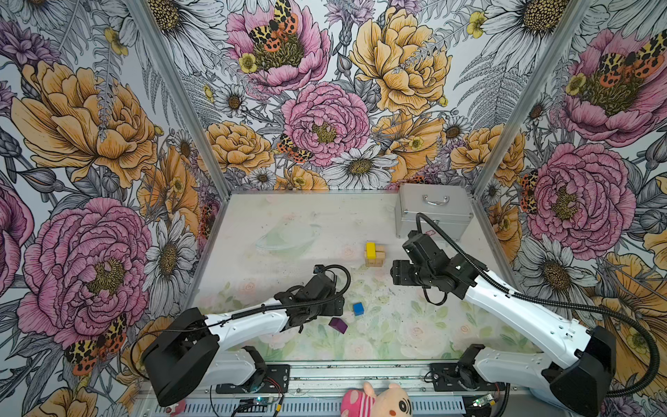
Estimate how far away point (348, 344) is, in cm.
82.6
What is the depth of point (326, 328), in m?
0.848
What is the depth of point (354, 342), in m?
0.827
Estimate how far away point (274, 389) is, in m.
0.730
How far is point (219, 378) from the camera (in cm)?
54.6
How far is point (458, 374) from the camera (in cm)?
73.9
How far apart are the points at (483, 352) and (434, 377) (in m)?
0.180
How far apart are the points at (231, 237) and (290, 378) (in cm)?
57.6
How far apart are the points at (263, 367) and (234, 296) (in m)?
0.326
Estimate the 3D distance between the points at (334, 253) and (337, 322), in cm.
27.8
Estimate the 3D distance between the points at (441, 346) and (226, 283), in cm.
75.1
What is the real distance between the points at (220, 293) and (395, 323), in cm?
60.7
